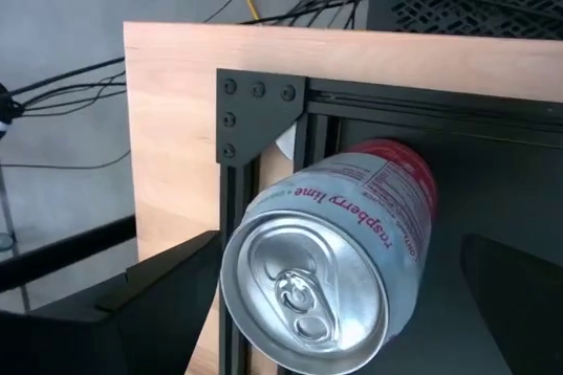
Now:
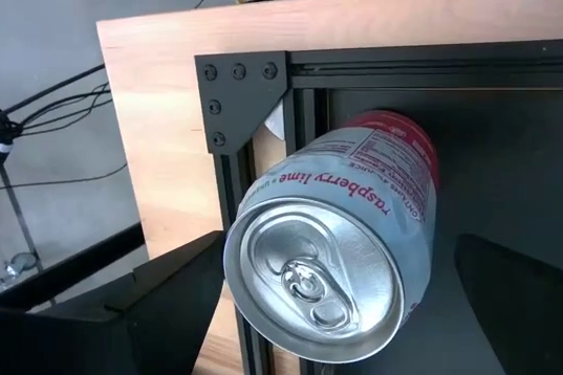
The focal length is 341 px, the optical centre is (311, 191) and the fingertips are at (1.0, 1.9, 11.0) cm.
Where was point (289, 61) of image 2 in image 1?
[308, 86]
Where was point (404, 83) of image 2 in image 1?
[416, 123]
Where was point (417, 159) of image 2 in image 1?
[422, 199]
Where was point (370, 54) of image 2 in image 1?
[386, 91]
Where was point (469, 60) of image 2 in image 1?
[478, 109]
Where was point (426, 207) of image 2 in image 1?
[422, 246]
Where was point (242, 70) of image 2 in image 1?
[262, 89]
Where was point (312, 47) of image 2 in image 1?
[332, 76]
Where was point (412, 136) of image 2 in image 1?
[420, 174]
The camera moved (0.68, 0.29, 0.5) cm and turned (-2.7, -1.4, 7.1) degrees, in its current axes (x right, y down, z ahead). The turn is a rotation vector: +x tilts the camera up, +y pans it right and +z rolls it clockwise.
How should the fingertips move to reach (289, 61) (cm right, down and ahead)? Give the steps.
Match in image 1: (308, 86)
Lens distortion: small
With the camera's turn undone = (308, 86) rotated by (2.7, 1.4, -7.1) degrees = (302, 69)
Disparity in x = 302 − 289 = 13 px
Pixels from centre = 302 − 311 = -9 px
Depth = (focal length × move right − pixels from centre × move ahead) / disparity = (341 × 0.68 − (-9) × 0.5) / 13 = (231.88 − (-4.5)) / 13 = 236.38 / 13 = 18.2 cm
Right of the camera = (x − centre x) × depth / focal length = (289 − 311) × 18.2 / 341 = -1.2 cm
Down from the camera = (y − centre y) × depth / focal length = (61 − 191) × 18.2 / 341 = -6.9 cm
Offset = (right, down, depth) − fingertips = (-1.2, -6.9, 18.2) − (1.0, 1.9, 11.0) = (-2.2, -8.8, 7.2) cm
Between the fingers? no
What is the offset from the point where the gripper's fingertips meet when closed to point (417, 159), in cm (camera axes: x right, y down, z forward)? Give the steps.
Match in image 1: (422, 199)
Lens distortion: small
With the camera's turn undone = (422, 199) rotated by (2.7, 1.4, -7.1) degrees = (431, 169)
Disparity in x = 431 − 417 = 14 px
Pixels from centre = 431 − 311 = 120 px
Depth = (focal length × move right − pixels from centre × move ahead) / disparity = (341 × 0.68 − 120 × 0.5) / 14 = (231.88 − 60) / 14 = 171.88 / 14 = 12.3 cm
Right of the camera = (x − centre x) × depth / focal length = (417 − 311) × 12.3 / 341 = 3.8 cm
Down from the camera = (y − centre y) × depth / focal length = (159 − 191) × 12.3 / 341 = -1.2 cm
Offset = (right, down, depth) − fingertips = (3.8, -1.2, 12.3) − (1.0, 1.9, 11.0) = (2.8, -3.1, 1.3) cm
Between the fingers? no
